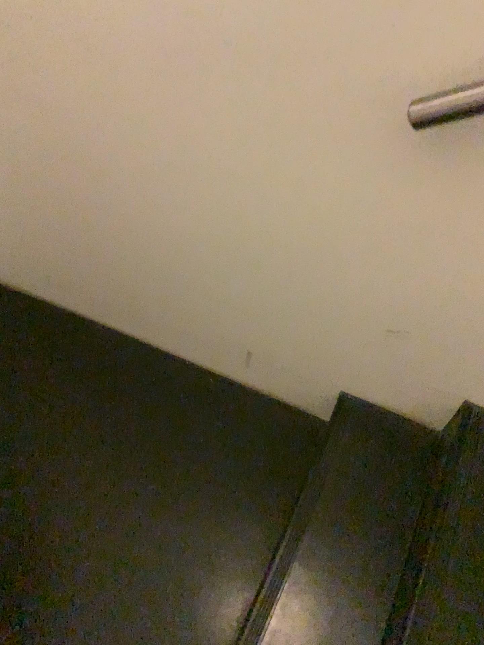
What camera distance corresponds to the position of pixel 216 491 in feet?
4.75

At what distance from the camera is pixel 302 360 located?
4.69ft

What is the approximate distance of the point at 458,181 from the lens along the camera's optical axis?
87cm

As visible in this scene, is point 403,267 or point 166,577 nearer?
point 403,267

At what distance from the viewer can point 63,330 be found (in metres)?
1.78

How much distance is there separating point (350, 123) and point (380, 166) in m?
0.09

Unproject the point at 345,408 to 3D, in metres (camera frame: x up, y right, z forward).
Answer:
(-0.25, 0.28, 1.44)

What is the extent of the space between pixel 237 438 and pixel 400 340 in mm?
585

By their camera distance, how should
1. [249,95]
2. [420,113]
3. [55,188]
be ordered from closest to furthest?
1. [420,113]
2. [249,95]
3. [55,188]

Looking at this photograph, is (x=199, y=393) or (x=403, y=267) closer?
(x=403, y=267)

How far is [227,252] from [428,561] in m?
0.76

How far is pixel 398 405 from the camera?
4.55ft

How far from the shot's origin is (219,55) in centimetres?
89

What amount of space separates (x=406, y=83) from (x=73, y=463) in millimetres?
1242

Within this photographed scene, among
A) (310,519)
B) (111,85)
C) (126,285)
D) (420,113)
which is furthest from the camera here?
(126,285)

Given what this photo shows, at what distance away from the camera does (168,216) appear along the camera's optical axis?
4.11 ft

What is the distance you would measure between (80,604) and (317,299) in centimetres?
91

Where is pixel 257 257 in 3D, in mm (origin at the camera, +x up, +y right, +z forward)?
(133, 36, 1216)

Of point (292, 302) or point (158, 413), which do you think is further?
point (158, 413)

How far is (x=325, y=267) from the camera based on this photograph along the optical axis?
1.14m

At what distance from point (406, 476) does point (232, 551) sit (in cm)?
47

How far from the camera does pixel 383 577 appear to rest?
3.76 feet

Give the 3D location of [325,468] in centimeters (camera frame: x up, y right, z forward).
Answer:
(-37, 20, 131)
